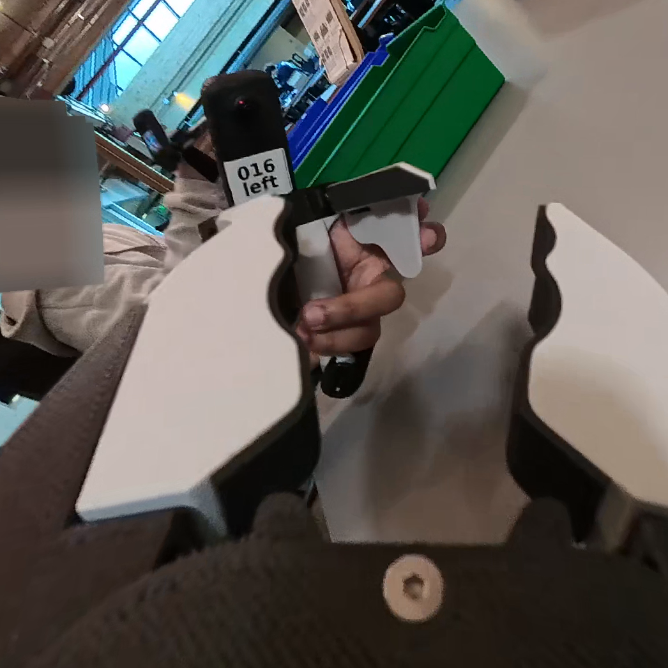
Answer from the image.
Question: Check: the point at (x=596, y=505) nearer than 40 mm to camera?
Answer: nope

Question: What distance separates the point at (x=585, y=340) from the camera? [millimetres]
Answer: roughly 82 mm

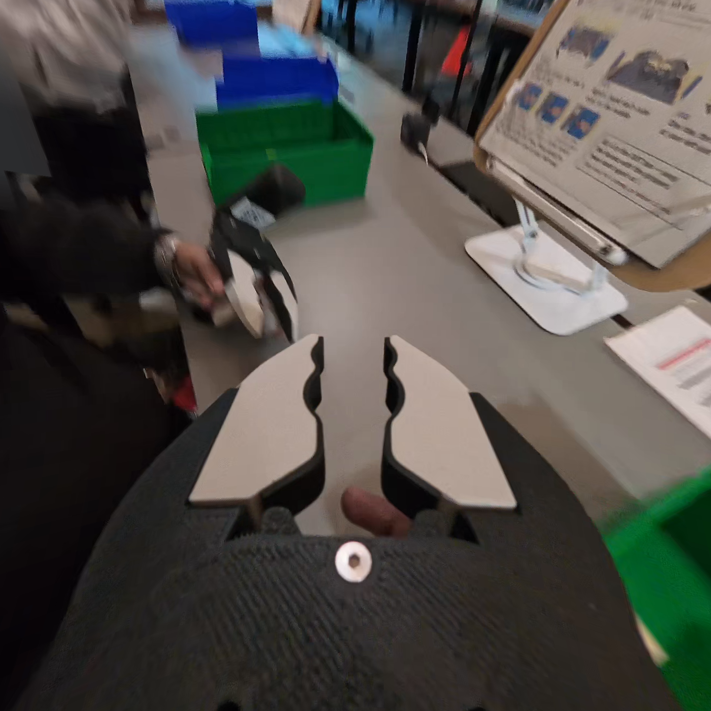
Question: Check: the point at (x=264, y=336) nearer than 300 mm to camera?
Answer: nope

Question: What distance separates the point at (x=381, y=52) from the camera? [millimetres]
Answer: roughly 3559 mm

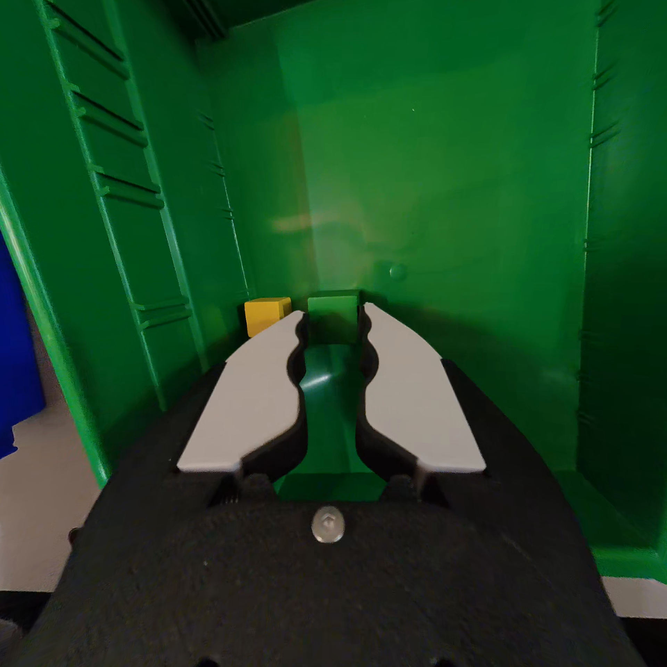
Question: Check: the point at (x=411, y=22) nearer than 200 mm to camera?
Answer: yep

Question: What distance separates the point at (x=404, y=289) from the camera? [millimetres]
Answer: roughly 158 mm

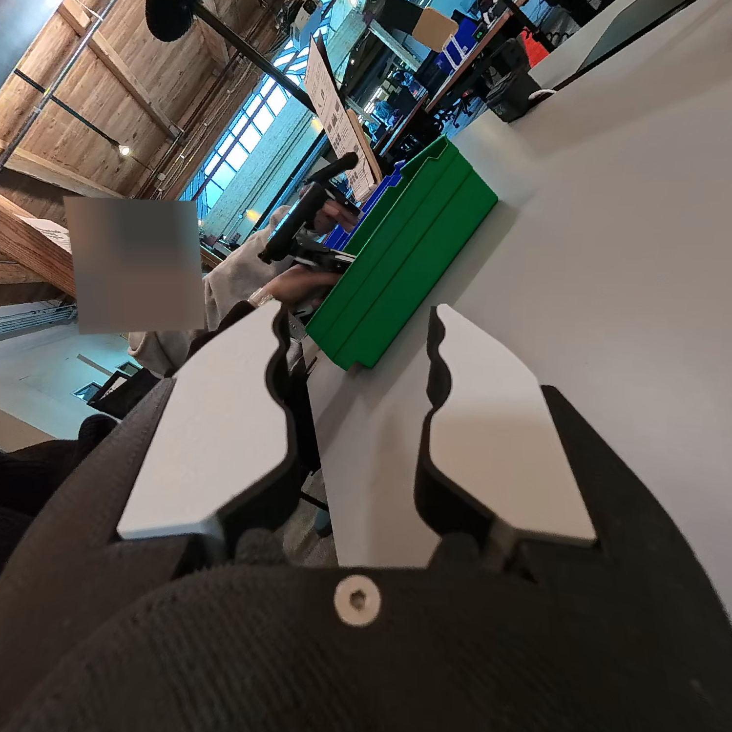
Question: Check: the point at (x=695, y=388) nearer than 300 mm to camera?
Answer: yep

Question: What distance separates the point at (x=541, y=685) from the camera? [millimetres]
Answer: roughly 48 mm

